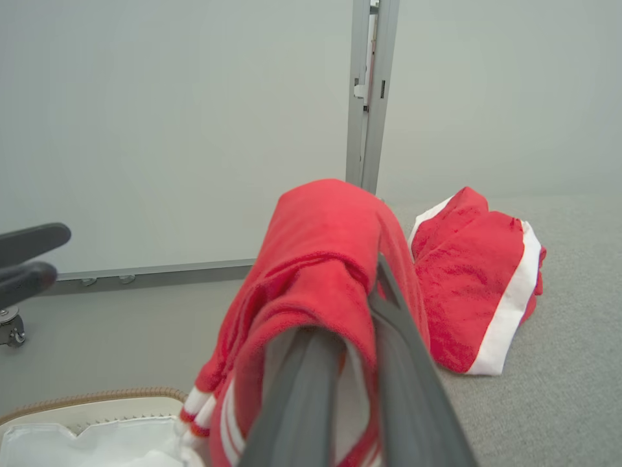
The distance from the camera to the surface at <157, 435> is 47.6 cm.
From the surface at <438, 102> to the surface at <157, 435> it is 78.5 cm.
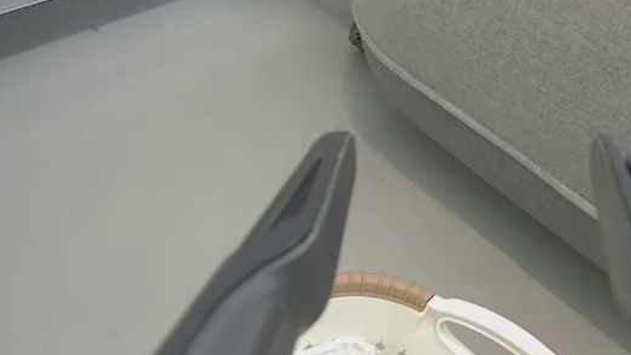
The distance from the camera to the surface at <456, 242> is 49.7 cm.
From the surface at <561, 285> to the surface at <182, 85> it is 38.8 cm.
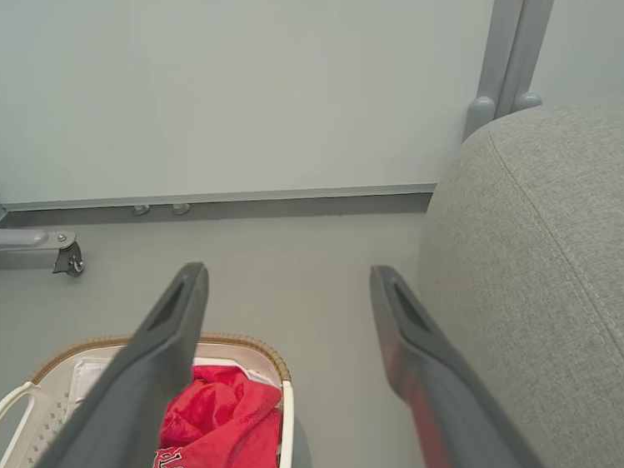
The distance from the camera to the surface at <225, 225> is 82.8 cm.
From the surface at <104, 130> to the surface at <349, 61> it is 43.4 cm.
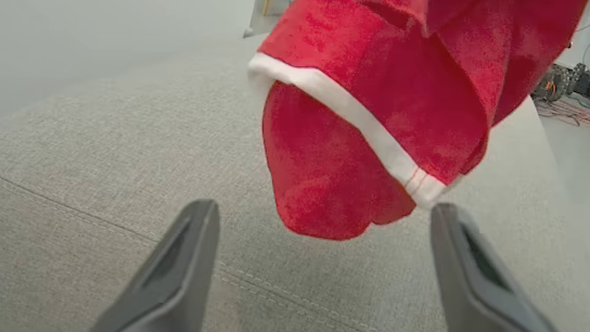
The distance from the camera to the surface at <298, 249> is 35.0 cm.
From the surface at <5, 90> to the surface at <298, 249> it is 58.3 cm.
